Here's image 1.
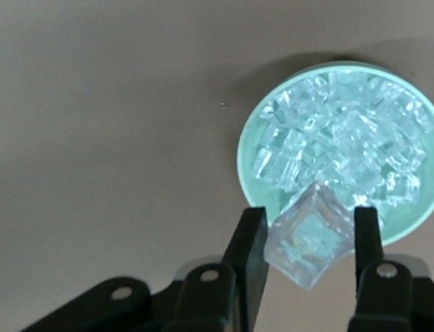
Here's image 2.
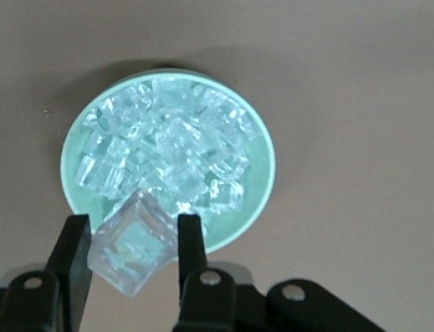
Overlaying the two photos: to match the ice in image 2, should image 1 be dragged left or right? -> left
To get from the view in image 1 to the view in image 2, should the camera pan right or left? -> right
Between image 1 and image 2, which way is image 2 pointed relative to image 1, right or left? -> right
